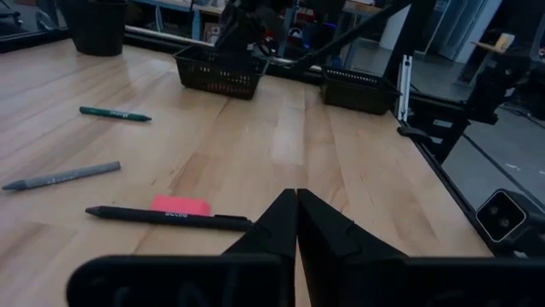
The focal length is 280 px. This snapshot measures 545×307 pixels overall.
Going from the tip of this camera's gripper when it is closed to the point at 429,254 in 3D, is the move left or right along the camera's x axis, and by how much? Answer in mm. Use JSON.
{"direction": "right", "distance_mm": 141}

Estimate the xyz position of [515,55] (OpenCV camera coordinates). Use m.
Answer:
(0.507, -0.212, 0.573)

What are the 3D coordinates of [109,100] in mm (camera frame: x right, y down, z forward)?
(-243, -83, 403)

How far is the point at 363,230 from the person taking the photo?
71 millimetres

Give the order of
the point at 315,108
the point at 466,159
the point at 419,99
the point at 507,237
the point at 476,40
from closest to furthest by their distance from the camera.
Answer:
the point at 507,237 < the point at 315,108 < the point at 419,99 < the point at 466,159 < the point at 476,40

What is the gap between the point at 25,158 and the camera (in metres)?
0.269

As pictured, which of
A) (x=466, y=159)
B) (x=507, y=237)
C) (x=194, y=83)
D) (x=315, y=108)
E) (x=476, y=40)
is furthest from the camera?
(x=476, y=40)

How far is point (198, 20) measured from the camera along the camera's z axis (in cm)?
225.0

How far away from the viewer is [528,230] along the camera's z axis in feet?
0.840

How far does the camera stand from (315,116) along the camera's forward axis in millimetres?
499

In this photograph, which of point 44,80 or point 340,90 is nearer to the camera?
point 44,80

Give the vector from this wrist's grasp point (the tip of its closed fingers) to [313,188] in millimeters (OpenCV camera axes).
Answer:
(35, 18, 209)

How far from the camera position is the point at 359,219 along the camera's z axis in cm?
29.0

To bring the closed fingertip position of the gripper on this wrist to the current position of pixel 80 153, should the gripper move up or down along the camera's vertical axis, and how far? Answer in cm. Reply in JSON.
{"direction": "up", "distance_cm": 2.3}

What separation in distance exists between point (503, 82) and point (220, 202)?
0.693 m

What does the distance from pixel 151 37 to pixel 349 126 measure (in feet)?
1.744

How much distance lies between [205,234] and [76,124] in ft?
0.761

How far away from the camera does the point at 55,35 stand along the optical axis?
0.563 meters

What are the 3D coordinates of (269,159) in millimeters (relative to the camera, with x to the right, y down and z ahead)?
(-6, 4, 352)

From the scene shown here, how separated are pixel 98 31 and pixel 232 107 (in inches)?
12.12

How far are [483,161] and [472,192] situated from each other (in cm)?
69.2

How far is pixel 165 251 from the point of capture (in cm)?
21.5

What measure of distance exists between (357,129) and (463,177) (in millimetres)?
2143

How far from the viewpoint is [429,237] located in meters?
0.287

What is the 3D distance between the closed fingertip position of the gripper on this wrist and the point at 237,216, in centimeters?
15.1

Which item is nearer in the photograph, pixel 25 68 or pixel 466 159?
pixel 25 68
